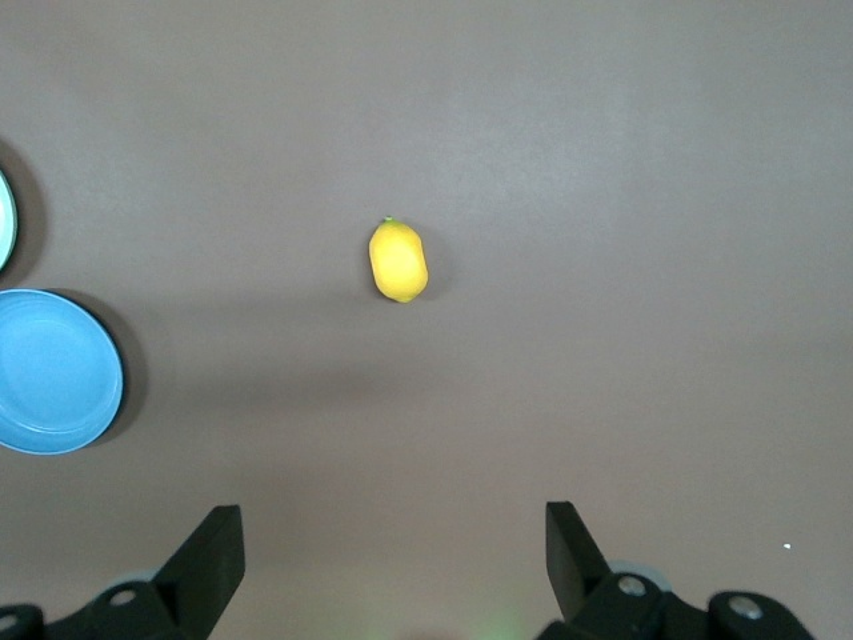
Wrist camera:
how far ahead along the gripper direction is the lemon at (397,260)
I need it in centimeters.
37.7 centimeters
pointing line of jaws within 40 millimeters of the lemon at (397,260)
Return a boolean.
false
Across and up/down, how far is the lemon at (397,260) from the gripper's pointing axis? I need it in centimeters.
1.8 centimeters left, 8.0 centimeters up
